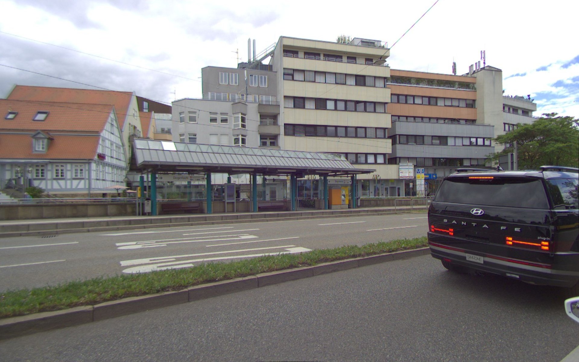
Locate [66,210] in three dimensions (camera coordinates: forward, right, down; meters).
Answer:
(16.29, -12.37, 1.46)

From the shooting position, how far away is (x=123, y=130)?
142 ft

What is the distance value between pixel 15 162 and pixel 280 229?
28503 millimetres

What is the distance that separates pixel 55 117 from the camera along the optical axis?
106 ft

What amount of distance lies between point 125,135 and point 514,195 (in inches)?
1934

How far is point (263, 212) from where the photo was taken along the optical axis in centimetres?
2010

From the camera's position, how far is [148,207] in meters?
17.8

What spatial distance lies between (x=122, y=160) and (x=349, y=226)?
37.8 meters

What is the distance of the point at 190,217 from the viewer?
17.2m

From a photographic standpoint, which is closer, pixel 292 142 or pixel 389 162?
pixel 292 142

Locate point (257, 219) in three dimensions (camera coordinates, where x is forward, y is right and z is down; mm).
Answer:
(15769, -1838, 1833)

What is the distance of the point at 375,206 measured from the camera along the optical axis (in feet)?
94.6

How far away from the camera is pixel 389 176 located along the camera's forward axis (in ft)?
151

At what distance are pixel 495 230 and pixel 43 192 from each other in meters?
34.0

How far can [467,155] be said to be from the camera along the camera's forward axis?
182 feet

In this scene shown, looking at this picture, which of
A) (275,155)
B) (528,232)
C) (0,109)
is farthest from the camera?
(0,109)

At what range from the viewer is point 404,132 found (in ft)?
171

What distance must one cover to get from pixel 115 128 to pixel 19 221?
2569cm

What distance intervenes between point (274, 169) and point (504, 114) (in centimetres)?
6176

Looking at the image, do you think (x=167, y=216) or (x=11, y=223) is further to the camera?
(x=167, y=216)

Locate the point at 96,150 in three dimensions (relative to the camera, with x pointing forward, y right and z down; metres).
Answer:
(31.29, -20.53, -3.29)

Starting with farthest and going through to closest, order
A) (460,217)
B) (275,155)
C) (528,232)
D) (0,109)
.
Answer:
(0,109), (275,155), (460,217), (528,232)

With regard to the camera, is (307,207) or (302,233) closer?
(302,233)
